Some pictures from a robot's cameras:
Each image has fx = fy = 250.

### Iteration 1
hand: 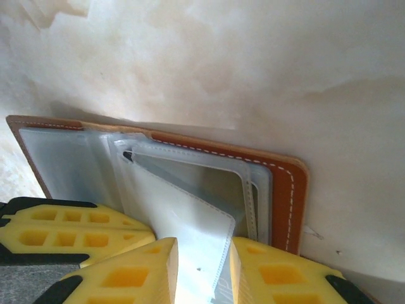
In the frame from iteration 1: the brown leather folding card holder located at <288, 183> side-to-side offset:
right: 2.5 cm

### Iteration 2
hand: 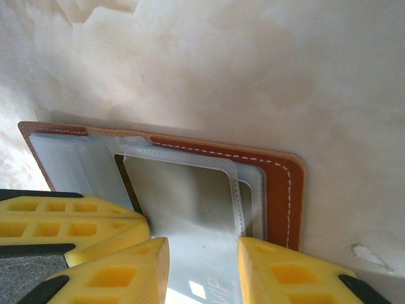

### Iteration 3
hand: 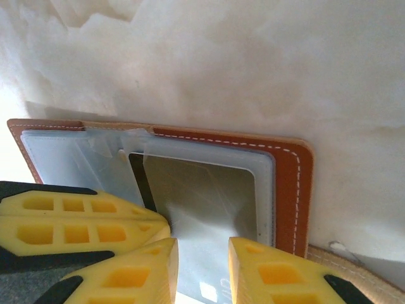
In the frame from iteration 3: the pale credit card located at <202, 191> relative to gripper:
left: 0.1 cm, up: 1.9 cm and forward: 1.0 cm
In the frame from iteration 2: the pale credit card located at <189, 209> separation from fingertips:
1.6 cm
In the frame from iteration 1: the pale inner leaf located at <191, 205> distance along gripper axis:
1.3 cm
